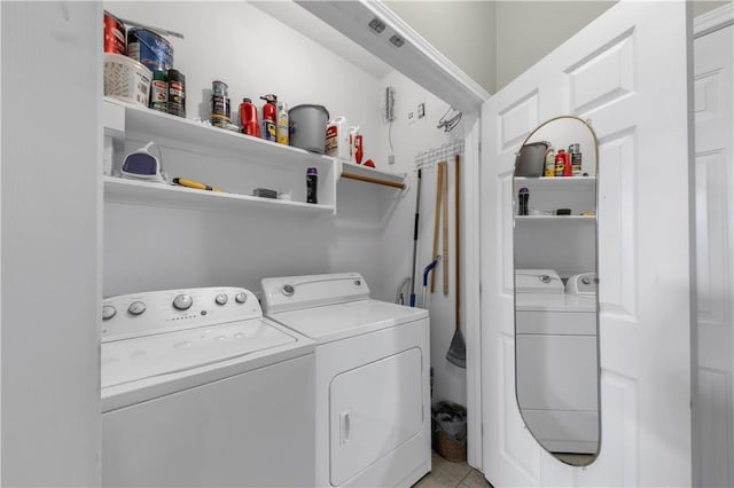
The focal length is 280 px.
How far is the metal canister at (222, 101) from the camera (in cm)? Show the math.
Endpoints: (220, 80), (221, 127)
True size ≈ 25.6 cm
Apparent size = √((221 − 220)² + (127 − 80)²) = 47 px
Distance from the camera = focal length × true size ÷ apparent size = 280 × 25.6 ÷ 47 = 152.5 cm
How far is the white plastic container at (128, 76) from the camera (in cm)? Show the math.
Endpoints: (104, 53), (147, 106)
True size ≈ 29.4 cm
Apparent size = √((147 − 104)² + (106 − 53)²) = 68 px
Distance from the camera = focal length × true size ÷ apparent size = 280 × 29.4 ÷ 68 = 121.1 cm
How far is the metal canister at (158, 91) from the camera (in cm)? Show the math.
Endpoints: (160, 71), (158, 110)
True size ≈ 19.0 cm
Apparent size = √((160 − 158)² + (110 − 71)²) = 39 px
Distance from the camera = focal length × true size ÷ apparent size = 280 × 19.0 ÷ 39 = 136.4 cm
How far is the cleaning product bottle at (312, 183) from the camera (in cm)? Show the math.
Endpoints: (312, 167), (312, 203)
True size ≈ 25.1 cm
Apparent size = 203 − 167 = 36 px
Distance from the camera = focal length × true size ÷ apparent size = 280 × 25.1 ÷ 36 = 195.2 cm
